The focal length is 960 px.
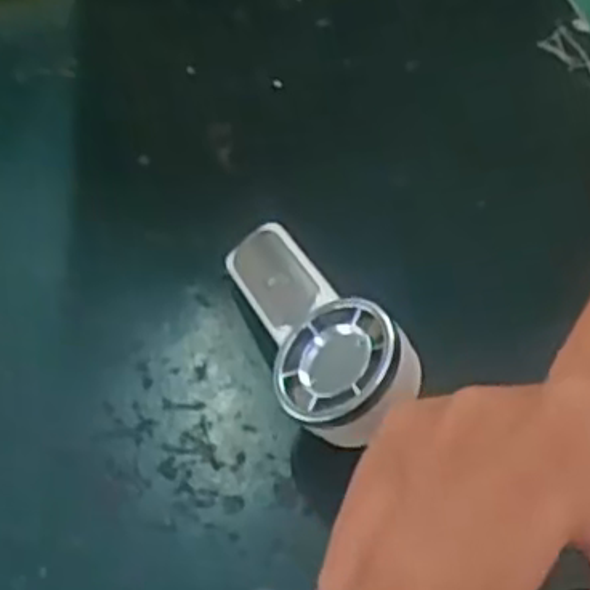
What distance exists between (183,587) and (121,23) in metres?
0.287

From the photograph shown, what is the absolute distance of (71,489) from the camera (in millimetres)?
287

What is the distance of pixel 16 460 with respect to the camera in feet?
0.967

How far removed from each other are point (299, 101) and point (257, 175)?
0.054m

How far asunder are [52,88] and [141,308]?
145 mm

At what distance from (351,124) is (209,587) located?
21.1 centimetres

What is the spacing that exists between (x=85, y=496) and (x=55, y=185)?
0.480 ft

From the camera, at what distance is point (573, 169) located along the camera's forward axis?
0.377 m

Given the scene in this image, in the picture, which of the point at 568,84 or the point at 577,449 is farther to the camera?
the point at 568,84

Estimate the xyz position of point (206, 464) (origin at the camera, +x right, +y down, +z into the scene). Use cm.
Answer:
(-2.7, 5.1, 29.3)

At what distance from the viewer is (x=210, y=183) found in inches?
15.03

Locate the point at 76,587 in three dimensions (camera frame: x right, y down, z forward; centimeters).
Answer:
(-6.0, 8.0, 26.6)

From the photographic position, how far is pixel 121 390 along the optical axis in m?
0.313

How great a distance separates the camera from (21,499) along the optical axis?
11.21 inches

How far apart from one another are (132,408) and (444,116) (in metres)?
0.190

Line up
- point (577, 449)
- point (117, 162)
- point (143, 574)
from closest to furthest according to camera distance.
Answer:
point (577, 449)
point (143, 574)
point (117, 162)

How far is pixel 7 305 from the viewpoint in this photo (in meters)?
0.339

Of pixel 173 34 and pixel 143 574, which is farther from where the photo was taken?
pixel 173 34

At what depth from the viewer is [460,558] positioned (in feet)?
0.450

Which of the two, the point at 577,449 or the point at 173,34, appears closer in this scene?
the point at 577,449

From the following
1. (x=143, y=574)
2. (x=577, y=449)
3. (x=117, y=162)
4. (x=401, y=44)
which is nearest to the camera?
(x=577, y=449)

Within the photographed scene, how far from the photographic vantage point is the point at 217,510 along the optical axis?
0.282 m

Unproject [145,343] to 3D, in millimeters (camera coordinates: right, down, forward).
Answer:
(-51, 17, 327)
